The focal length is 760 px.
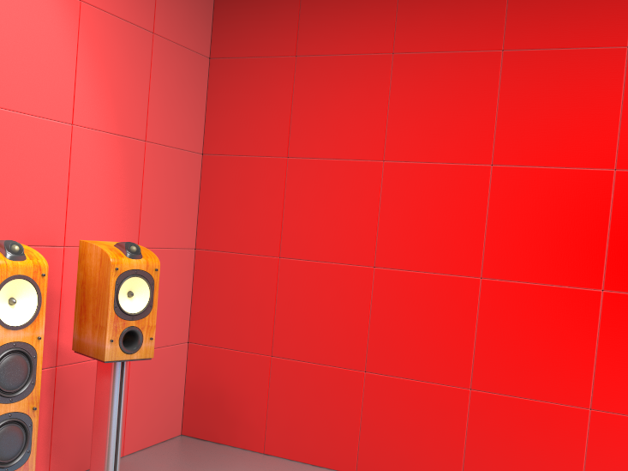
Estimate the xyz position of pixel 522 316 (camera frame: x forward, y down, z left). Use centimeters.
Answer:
(333, 35, -90)

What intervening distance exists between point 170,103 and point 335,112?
2.63 ft

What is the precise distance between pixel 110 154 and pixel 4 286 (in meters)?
1.28

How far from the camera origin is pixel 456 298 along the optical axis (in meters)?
3.44

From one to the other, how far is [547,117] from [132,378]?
2224mm

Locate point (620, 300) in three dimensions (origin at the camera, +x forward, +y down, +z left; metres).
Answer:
(3.17, 0.27, -1.26)

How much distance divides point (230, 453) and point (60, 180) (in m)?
1.62

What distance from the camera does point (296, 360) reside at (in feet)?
12.3

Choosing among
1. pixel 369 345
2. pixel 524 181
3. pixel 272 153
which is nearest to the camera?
pixel 524 181

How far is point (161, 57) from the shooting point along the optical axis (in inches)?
142

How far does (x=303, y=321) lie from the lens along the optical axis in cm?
374

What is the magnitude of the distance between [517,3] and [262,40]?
1244 mm

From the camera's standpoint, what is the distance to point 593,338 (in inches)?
126

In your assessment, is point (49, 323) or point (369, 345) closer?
point (49, 323)

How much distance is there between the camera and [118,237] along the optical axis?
3.41 m

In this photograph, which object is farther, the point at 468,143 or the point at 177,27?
the point at 177,27

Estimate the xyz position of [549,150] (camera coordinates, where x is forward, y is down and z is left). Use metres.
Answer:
(3.30, -0.36, -1.00)

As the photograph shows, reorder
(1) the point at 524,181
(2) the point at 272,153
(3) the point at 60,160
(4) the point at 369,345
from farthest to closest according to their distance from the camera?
(2) the point at 272,153
(4) the point at 369,345
(1) the point at 524,181
(3) the point at 60,160

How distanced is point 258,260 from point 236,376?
2.01ft

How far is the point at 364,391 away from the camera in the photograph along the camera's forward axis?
3.60 m

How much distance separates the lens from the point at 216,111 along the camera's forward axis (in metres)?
3.97

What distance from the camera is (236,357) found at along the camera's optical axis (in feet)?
12.7

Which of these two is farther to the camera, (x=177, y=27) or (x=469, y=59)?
(x=177, y=27)
